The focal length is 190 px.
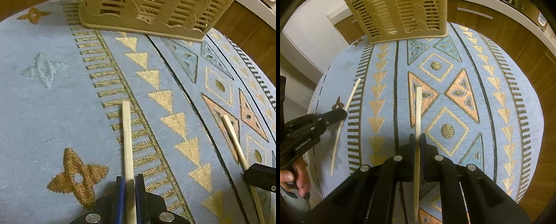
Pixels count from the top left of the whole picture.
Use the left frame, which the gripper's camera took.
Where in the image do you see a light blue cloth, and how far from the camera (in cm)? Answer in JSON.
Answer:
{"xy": [9, 116], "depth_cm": 11.4}

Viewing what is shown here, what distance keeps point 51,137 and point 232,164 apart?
0.166 m

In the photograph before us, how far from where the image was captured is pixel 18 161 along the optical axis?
0.335 feet

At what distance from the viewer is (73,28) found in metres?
0.185

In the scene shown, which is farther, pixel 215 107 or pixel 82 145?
pixel 215 107

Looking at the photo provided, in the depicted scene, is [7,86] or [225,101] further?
[225,101]

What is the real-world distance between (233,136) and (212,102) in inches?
1.75

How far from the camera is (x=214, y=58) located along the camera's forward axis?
254 mm

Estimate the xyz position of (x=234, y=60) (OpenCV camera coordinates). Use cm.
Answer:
(16.5, -9.4, 28.2)

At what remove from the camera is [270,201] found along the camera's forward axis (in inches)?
6.33

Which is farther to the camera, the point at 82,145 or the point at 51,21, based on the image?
the point at 51,21

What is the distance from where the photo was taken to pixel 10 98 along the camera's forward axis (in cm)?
12.1

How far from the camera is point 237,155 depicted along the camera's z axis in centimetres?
17.4

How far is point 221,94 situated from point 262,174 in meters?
0.107

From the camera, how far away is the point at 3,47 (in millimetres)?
143

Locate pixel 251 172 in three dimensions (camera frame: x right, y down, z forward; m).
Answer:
(0.115, 0.057, 0.155)

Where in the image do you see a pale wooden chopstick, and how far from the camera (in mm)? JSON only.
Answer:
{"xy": [128, 141], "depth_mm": 136}

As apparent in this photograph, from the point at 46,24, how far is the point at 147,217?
20.9cm

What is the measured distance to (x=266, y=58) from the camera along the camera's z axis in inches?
26.65
